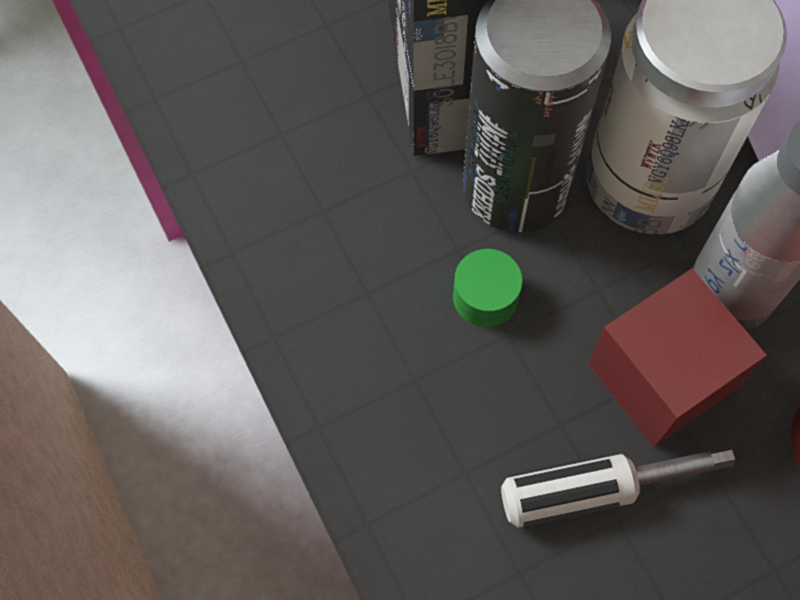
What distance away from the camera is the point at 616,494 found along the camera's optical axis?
1.569ft

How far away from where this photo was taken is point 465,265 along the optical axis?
0.518 metres

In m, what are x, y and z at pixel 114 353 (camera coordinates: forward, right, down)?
(1.381, -0.355, 0.066)

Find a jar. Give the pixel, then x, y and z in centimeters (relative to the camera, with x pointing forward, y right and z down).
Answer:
(681,107), at (44.3, 11.2, -7.7)

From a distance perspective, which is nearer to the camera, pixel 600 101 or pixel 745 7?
pixel 745 7

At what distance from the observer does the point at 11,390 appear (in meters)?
0.991

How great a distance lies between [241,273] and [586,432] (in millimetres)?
181

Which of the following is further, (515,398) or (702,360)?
(515,398)

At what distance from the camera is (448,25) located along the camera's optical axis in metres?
0.466

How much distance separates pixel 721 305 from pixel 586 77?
0.400 ft

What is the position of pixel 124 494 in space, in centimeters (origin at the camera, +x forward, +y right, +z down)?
(131.4, -32.6, 23.0)

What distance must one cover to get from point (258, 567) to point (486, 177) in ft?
2.885

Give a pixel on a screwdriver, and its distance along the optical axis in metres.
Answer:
(594, 485), 0.477 metres

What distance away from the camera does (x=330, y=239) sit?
54.7 centimetres

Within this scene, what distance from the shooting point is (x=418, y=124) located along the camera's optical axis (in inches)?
21.10

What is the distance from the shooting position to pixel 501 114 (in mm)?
451

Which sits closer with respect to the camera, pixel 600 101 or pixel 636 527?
pixel 636 527

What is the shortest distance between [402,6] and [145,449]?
938 millimetres

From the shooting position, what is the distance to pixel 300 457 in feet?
1.661
